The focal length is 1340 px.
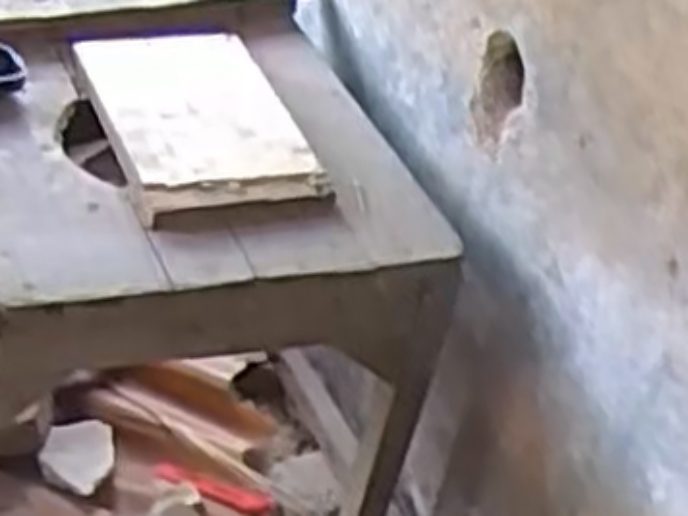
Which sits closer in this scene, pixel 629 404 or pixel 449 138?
pixel 629 404

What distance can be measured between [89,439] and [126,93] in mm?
457

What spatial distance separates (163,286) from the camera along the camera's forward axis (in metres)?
0.976

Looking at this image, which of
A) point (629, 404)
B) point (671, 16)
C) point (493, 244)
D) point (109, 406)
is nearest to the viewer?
point (671, 16)

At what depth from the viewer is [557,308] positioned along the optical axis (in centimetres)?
105.3

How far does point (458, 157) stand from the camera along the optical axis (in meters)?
1.150

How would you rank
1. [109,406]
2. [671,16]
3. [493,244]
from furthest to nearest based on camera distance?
[109,406] → [493,244] → [671,16]

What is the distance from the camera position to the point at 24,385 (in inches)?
39.89

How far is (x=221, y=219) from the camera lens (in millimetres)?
1043

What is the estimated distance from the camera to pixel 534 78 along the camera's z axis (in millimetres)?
1036

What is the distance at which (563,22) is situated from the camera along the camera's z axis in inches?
39.61

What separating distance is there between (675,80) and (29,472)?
0.848 metres

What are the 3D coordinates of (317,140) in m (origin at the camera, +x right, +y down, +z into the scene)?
(-0.022, -0.100, 1.140)

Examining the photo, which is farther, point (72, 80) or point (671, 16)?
point (72, 80)

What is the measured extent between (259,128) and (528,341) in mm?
283

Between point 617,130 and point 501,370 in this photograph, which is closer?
point 617,130

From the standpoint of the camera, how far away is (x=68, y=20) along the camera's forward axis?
1.198m

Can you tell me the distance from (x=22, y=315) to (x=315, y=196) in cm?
26.3

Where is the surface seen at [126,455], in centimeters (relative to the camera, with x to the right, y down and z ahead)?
(-23.5, 21.3, 143.2)

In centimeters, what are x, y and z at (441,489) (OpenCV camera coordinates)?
(9.2, 21.9, 125.8)

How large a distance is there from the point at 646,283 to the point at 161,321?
353mm

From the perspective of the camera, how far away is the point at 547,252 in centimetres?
106.1

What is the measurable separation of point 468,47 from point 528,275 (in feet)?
0.646
